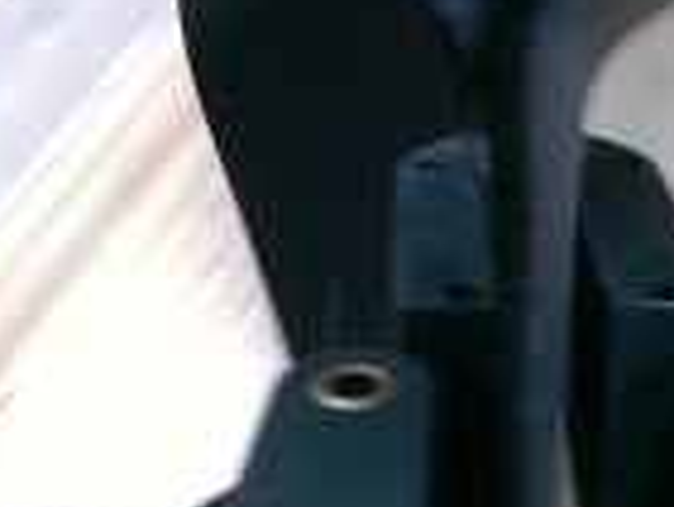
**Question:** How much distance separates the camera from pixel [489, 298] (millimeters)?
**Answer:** Its depth is about 80mm.

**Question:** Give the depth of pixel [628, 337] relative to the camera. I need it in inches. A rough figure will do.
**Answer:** 3in.

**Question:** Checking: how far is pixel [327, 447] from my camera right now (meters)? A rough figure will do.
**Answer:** About 0.07m.

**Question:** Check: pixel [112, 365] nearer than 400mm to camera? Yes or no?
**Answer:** Yes

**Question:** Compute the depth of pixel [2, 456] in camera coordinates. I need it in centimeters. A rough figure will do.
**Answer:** Roughly 25cm from the viewpoint.

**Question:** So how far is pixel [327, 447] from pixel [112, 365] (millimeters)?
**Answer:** Looks like 216mm.

